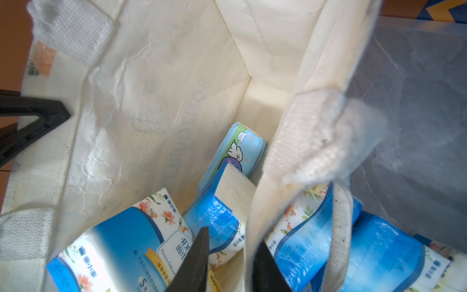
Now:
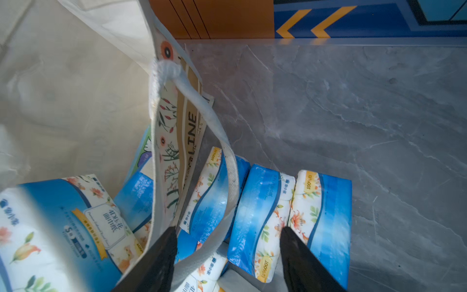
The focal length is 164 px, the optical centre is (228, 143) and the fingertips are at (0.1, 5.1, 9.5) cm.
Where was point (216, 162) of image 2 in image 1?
[319, 194]
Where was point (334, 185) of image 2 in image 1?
out of view
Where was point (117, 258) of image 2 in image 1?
out of view
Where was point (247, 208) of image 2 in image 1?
[357, 270]
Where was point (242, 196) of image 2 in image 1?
[351, 250]
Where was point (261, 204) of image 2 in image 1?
[382, 274]
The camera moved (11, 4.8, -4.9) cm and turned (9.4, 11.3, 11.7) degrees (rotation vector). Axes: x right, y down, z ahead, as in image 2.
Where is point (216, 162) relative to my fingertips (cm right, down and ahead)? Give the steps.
Match in image 1: (319, 194)
Lens distortion: small
Corrected for the turn = (319, 194) rotated by (-9.4, -11.3, -11.7) degrees = (295, 203)
Parallax in x = 295 − 216 = 79 px
Pixels from centre = 295 − 228 = 67 px
Depth = (focal length × move right − pixels from centre × move ahead) / parallax = (164 × 11 − 67 × (-4.9)) / 79 = (1804 − (-328.3)) / 79 = 2132.3 / 79 = 27.0 cm
Right of the camera ≈ -2.0 cm
Down from the camera ≈ 2.9 cm
From the fingertips = (right, down, depth) − fingertips = (-2.0, 2.9, 27.0) − (0.1, 5.1, 9.5) = (-2.1, -2.2, 17.5) cm
Would closing now pinch that exact spot? no
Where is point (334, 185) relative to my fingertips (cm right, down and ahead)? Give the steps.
Match in image 1: out of view, so can't triangulate
Depth by eye ≈ 21.6 cm
Right of the camera ≈ 13.9 cm
Down from the camera ≈ 5.2 cm
From the fingertips = (right, down, depth) − fingertips = (13.9, 5.2, 21.6) − (0.1, 5.1, 9.5) = (13.8, 0.1, 12.1) cm
Would closing now pinch that exact spot? no
